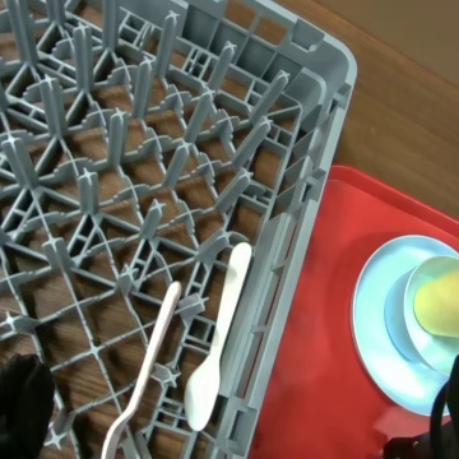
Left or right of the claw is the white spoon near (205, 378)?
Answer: left
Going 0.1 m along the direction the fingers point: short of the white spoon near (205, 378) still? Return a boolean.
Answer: true
